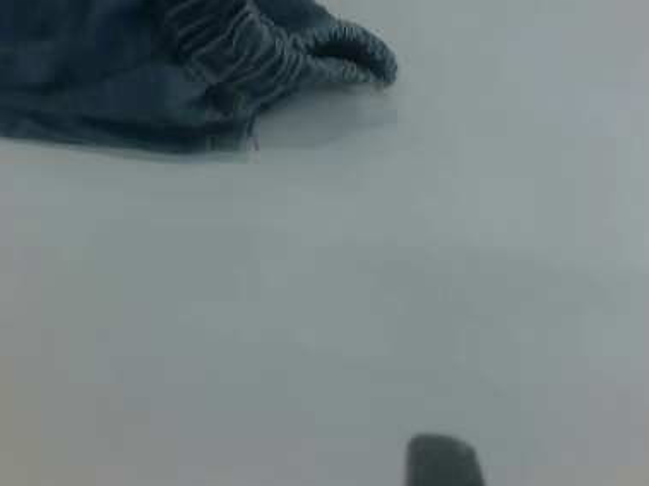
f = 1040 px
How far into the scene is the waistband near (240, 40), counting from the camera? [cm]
Its depth is about 46.3 cm.
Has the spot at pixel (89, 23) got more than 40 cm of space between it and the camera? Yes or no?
yes
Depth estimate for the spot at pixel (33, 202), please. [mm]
Its depth is about 494 mm.
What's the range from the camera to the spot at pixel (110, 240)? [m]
It's 0.484 m away.
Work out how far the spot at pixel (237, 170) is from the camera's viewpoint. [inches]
It's roughly 20.0 in from the lens.
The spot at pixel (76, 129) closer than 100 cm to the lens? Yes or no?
yes
